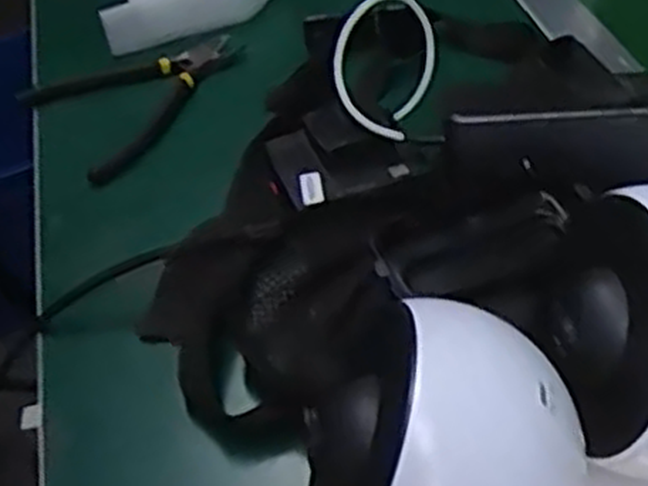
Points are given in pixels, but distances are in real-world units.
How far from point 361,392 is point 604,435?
0.090 metres

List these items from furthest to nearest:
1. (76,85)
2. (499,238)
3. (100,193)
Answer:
(76,85) → (100,193) → (499,238)

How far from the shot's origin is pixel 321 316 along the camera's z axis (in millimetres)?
464

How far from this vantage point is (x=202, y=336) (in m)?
0.478

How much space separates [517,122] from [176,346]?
0.682 feet

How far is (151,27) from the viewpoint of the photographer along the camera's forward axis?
26.77 inches

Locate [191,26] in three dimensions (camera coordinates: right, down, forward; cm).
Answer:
(-9.7, -15.9, 69.1)

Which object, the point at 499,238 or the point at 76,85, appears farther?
the point at 76,85

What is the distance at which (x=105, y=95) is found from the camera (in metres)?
0.649

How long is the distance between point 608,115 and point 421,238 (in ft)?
0.377

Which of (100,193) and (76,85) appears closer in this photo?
(100,193)

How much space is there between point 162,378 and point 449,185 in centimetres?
17.4

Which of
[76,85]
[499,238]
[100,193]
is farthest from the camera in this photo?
[76,85]

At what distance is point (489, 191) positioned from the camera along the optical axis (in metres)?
0.470

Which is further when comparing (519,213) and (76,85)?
(76,85)

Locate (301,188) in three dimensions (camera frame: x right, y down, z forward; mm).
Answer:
(-12, -29, 496)

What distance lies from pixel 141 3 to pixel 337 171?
0.261 metres

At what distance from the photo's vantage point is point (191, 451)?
1.479 ft

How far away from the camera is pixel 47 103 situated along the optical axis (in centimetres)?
66.4

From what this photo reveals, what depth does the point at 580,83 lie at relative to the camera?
504 mm

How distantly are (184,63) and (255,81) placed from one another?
0.057 metres

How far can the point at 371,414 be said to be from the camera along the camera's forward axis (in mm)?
308

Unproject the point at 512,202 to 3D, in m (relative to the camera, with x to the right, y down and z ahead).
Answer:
(0.095, -0.020, 0.466)
